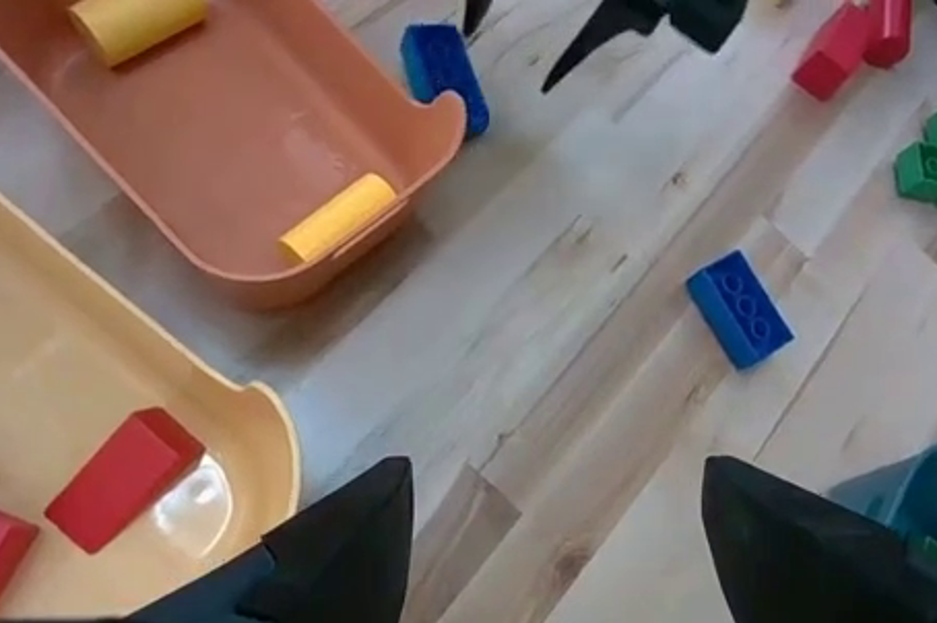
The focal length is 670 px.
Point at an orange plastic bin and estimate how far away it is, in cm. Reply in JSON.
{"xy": [234, 124], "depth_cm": 35.6}
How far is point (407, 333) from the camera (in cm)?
35.7
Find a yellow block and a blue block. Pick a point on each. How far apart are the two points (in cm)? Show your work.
Yellow block: at (304, 236), depth ≈ 32.3 cm
Blue block: at (725, 287), depth ≈ 39.5 cm
Offset in the image plane ≈ 22.9 cm
Depth offset = 39.5 - 32.3 = 7.2 cm
Straight-line distance = √(offset in the image plane² + depth offset²) = √(22.9² + 7.2²) = 24.0 cm
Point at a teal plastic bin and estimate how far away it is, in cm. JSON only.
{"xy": [882, 492], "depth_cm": 33.8}
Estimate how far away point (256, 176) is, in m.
0.35
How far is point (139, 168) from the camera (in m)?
0.34
